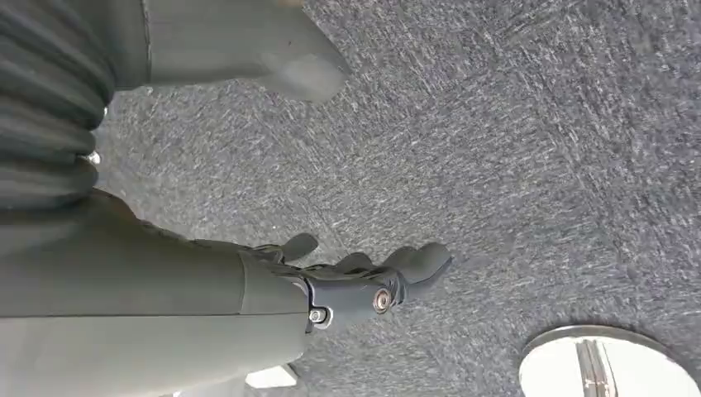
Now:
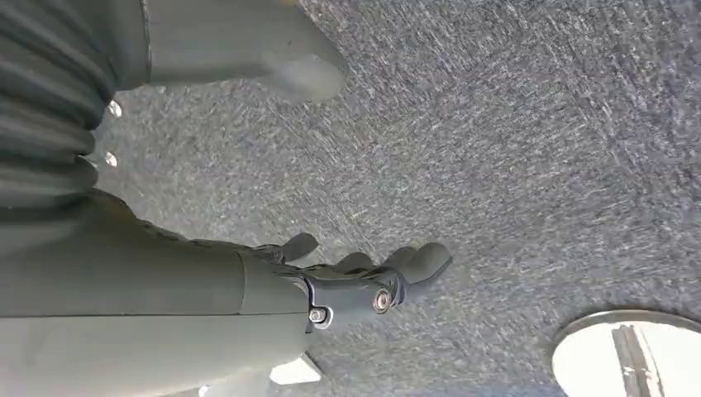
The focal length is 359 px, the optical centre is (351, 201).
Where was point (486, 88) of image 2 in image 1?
[463, 109]
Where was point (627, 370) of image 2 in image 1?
[588, 383]
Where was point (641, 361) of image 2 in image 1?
[600, 375]
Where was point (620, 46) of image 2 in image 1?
[586, 78]
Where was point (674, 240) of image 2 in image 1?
[632, 260]
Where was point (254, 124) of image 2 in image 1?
[239, 130]
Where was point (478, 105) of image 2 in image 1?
[455, 125]
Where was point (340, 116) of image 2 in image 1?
[324, 127]
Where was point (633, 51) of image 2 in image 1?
[597, 84]
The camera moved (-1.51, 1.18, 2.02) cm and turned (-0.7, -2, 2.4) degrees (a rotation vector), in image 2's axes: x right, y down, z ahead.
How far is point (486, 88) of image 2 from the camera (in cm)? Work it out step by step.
Same point in image 1: (463, 109)
Lens distortion: small
Without the rotation = (463, 109) rotated by (0.7, 2, -2.4) degrees = (473, 98)
Shift in x = 473 - 486 = -13 px
Pixels from centre = 473 - 351 = 122 px
Depth = (focal length * move right - pixels from centre * move ahead) / shift = (359 * (-1.51) - 122 * 2.02) / (-13) = (-542.09 - 246.44) / (-13) = -788.53 / (-13) = 60.7 cm
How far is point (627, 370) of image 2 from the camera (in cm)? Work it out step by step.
Same point in image 1: (588, 383)
Lens distortion: small
Without the rotation = (588, 383) rotated by (0.7, 2, -2.4) degrees = (612, 371)
Shift in x = 612 - 627 = -15 px
Pixels from centre = 612 - 351 = 261 px
Depth = (focal length * move right - pixels from centre * move ahead) / shift = (359 * (-1.51) - 261 * 2.02) / (-15) = (-542.09 - 527.22) / (-15) = -1069.31 / (-15) = 71.3 cm
